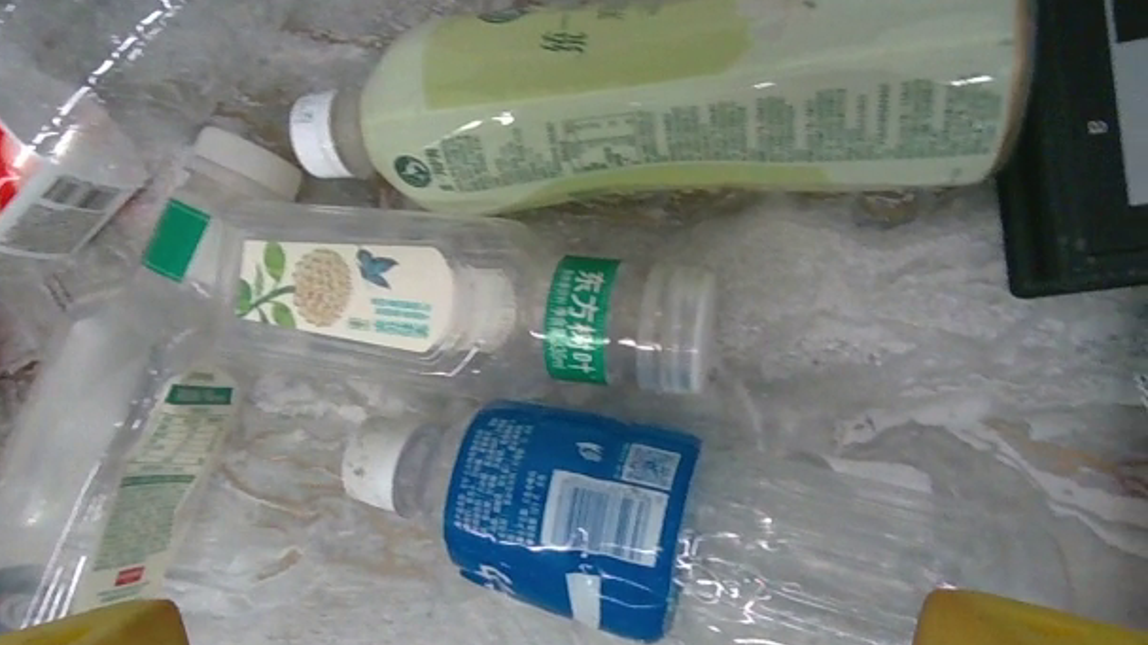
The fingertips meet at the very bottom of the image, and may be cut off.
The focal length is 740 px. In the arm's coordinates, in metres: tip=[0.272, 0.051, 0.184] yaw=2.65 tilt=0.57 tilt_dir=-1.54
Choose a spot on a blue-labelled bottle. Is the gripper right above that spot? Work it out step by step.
Blue-labelled bottle: at (572, 513)
Spot straight below the gripper: (678, 498)
Offset right in the image ≈ -0.029 m
Offset up in the image ≈ -0.004 m
Image right, in the arm's axes = (cos(yaw), sin(yaw)) = (cos(2.65), sin(2.65)) = (-0.882, 0.472)
Image up, in the arm's axes = (-sin(yaw), cos(yaw)) = (-0.472, -0.882)
Move = offset right × image right + offset up × image up = -0.029 × (-0.882, 0.472) + (-0.004) × (-0.472, -0.882) = (0.027, -0.010) m
Target = tip + move = (0.272, 0.051) + (0.027, -0.010) = (0.299, 0.041) m
Distance to move = √(0.027² + (-0.010)²) = 0.029 m
Lined up (within 0.02 m)? 0.029 ≥ 0.02, so no
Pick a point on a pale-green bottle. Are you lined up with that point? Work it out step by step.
Pale-green bottle: at (695, 80)
Spot straight below the gripper: (678, 498)
Offset right in the image ≈ 0.009 m
Offset up in the image ≈ 0.111 m
Image right, in the arm's axes = (cos(yaw), sin(yaw)) = (cos(2.65), sin(2.65)) = (-0.882, 0.472)
Image up, in the arm's axes = (-sin(yaw), cos(yaw)) = (-0.472, -0.882)
Move = offset right × image right + offset up × image up = 0.009 × (-0.882, 0.472) + 0.111 × (-0.472, -0.882) = (-0.060, -0.094) m
Target = tip + move = (0.272, 0.051) + (-0.060, -0.094) = (0.212, -0.043) m
Distance to move = √((-0.060)² + (-0.094)²) = 0.112 m
Lined up (within 0.02 m)? 0.112 ≥ 0.02, so no
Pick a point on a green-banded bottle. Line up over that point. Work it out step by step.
Green-banded bottle: at (430, 305)
Spot straight below the gripper: (678, 498)
Offset right in the image ≈ -0.072 m
Offset up in the image ≈ 0.056 m
Image right, in the arm's axes = (cos(yaw), sin(yaw)) = (cos(2.65), sin(2.65)) = (-0.882, 0.472)
Image up, in the arm's axes = (-sin(yaw), cos(yaw)) = (-0.472, -0.882)
Move = offset right × image right + offset up × image up = -0.072 × (-0.882, 0.472) + 0.056 × (-0.472, -0.882) = (0.037, -0.083) m
Target = tip + move = (0.272, 0.051) + (0.037, -0.083) = (0.309, -0.032) m
Distance to move = √(0.037² + (-0.083)²) = 0.091 m
Lined up already (within 0.02 m)? 0.091 ≥ 0.02, so no
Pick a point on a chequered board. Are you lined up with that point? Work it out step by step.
Chequered board: at (1073, 87)
Spot straight below the gripper: (678, 498)
Offset right in the image ≈ 0.102 m
Offset up in the image ≈ 0.104 m
Image right, in the arm's axes = (cos(yaw), sin(yaw)) = (cos(2.65), sin(2.65)) = (-0.882, 0.472)
Image up, in the arm's axes = (-sin(yaw), cos(yaw)) = (-0.472, -0.882)
Move = offset right × image right + offset up × image up = 0.102 × (-0.882, 0.472) + 0.104 × (-0.472, -0.882) = (-0.139, -0.044) m
Target = tip + move = (0.272, 0.051) + (-0.139, -0.044) = (0.133, 0.007) m
Distance to move = √((-0.139)² + (-0.044)²) = 0.146 m
Lined up (within 0.02 m)? 0.146 ≥ 0.02, so no
